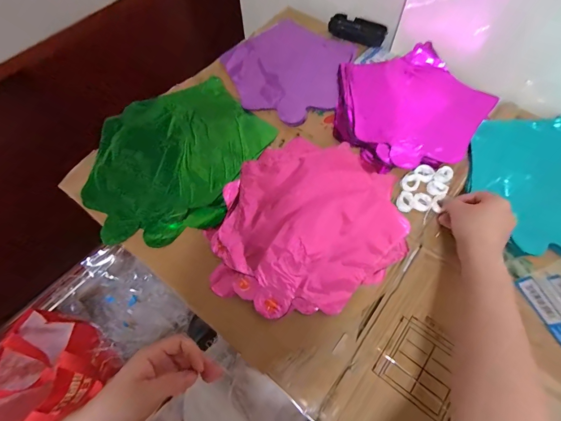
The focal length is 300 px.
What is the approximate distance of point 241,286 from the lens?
37.4cm

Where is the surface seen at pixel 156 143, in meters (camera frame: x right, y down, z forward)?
(-0.198, -0.107, 0.485)

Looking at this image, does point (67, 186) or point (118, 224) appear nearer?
point (118, 224)

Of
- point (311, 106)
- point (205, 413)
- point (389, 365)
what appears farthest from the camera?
point (311, 106)

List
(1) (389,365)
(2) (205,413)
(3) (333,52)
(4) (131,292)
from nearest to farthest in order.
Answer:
1. (1) (389,365)
2. (2) (205,413)
3. (3) (333,52)
4. (4) (131,292)

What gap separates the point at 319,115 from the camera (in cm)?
51.1

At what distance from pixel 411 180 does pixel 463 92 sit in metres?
0.221

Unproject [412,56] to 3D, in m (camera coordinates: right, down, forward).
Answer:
(0.249, -0.292, 0.575)

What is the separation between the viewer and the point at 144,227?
0.427 meters

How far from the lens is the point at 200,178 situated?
1.475 ft

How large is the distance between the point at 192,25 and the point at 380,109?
64.8 centimetres

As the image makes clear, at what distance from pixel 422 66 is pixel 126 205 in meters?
0.566

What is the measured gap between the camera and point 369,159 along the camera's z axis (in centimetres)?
46.1

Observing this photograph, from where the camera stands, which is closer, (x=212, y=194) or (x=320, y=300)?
(x=320, y=300)

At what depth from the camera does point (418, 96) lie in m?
0.530

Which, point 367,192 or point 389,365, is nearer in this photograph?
point 389,365

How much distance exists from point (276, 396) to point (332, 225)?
0.843 ft

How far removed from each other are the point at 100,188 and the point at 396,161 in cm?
44.7

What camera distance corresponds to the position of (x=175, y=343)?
31.7cm

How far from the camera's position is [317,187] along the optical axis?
0.438 m

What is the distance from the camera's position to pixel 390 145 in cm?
46.0

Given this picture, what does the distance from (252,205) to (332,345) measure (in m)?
0.207

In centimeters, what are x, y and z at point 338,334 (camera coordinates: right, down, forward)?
(6.9, 14.8, 36.2)
